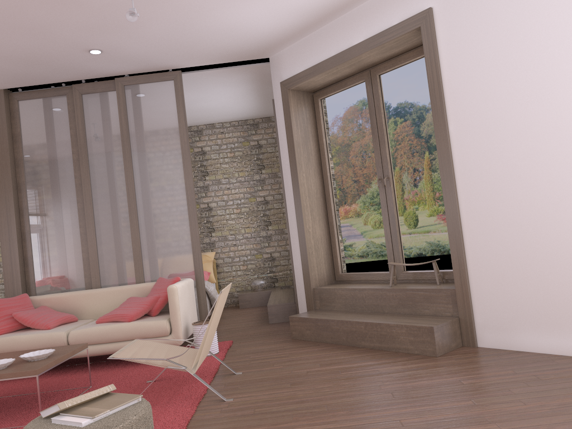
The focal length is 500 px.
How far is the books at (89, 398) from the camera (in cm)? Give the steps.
Edges: (40, 413), (139, 396)
Actual size ≈ 50.9 cm
Apparent size = sqrt((139 - 40)^2 + (413 - 396)^2) = 100 px
Depth = focal length * actual size / apparent size = 500 * 50.9 / 100 = 254.5 cm
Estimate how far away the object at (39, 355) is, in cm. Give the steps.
Edges: (19, 357), (55, 350)
Actual size ≈ 27.3 cm
Apparent size = sqrt((55 - 19)^2 + (357 - 350)^2) = 37 px
Depth = focal length * actual size / apparent size = 500 * 27.3 / 37 = 368.9 cm
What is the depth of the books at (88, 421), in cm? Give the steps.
Edges: (51, 420), (141, 400)
Actual size ≈ 45.9 cm
Apparent size = sqrt((141 - 51)^2 + (420 - 400)^2) = 92 px
Depth = focal length * actual size / apparent size = 500 * 45.9 / 92 = 249.5 cm
